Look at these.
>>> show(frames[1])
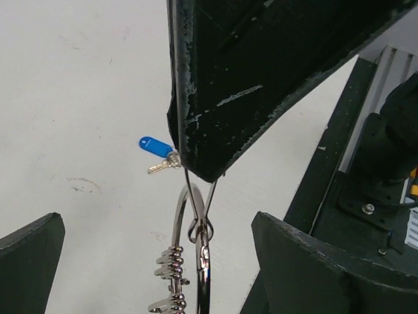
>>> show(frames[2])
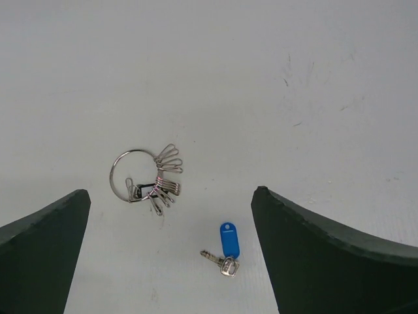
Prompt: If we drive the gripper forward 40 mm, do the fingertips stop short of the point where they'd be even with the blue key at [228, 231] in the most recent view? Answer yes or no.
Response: yes

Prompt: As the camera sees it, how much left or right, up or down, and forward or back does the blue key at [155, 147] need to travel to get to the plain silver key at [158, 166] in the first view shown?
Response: right 3 mm, down 27 mm, back 18 mm

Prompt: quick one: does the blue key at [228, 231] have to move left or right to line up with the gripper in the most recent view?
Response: left

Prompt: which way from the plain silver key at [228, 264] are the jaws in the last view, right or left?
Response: left

